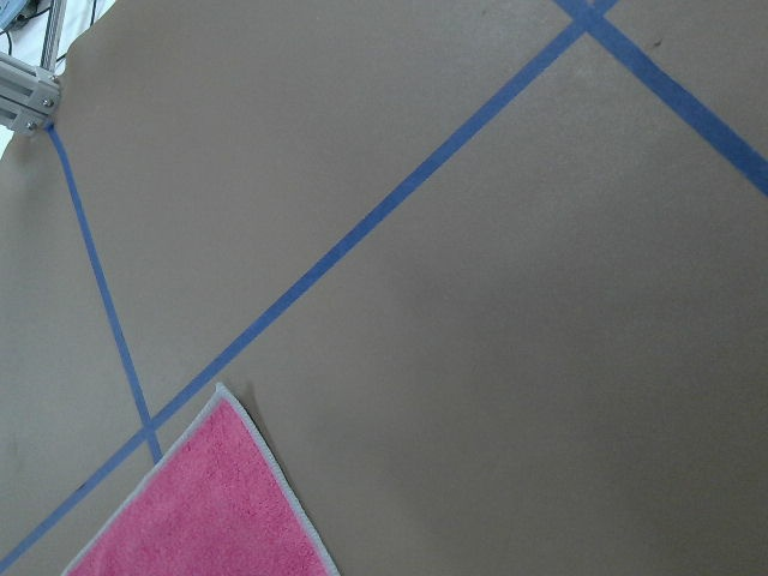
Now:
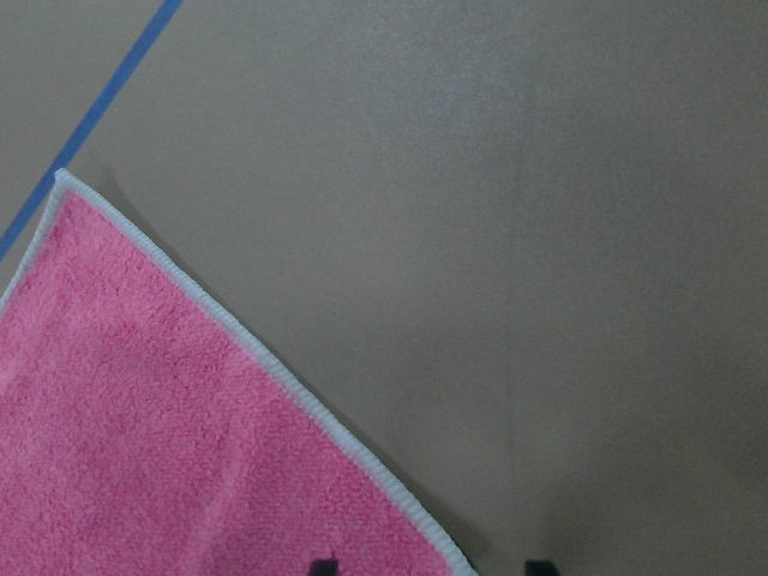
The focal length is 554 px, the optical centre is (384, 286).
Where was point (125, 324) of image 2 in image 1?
[249, 511]
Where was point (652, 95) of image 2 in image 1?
[607, 515]
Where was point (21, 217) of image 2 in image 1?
[188, 391]
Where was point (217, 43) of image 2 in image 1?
[335, 328]
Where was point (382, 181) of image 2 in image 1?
[426, 488]
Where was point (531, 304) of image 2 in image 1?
out of view
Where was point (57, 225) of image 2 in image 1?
[212, 416]
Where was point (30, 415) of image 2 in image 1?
[181, 541]
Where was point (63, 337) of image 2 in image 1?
[207, 497]
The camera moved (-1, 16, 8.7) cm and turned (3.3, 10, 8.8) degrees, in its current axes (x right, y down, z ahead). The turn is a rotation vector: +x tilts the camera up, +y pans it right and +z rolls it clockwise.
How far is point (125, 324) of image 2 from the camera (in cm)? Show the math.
Match in image 1: (249, 511)
Lens distortion: small
With the camera's turn undone = (249, 511) rotated by (-3.3, -10, -8.8) degrees = (179, 591)
Shift in y = 591 − 324 = 267 px
Pixels from centre = 591 − 286 = 305 px
Depth = (focal length × move down − pixels from centre × move ahead) ÷ shift = (554 × 16 − 305 × 8.7) ÷ 267 = (8864 − 2653.5) ÷ 267 = 6210.5 ÷ 267 = 23.3 cm
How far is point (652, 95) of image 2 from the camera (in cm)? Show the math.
Match in image 1: (607, 515)
Lens distortion: small
With the camera's turn undone = (607, 515) rotated by (-3.3, -10, -8.8) degrees = (538, 510)
Shift in y = 510 − 95 = 415 px
Pixels from centre = 510 − 286 = 224 px
Depth = (focal length × move down − pixels from centre × move ahead) ÷ shift = (554 × 16 − 224 × 8.7) ÷ 415 = (8864 − 1948.8) ÷ 415 = 6915.2 ÷ 415 = 16.7 cm
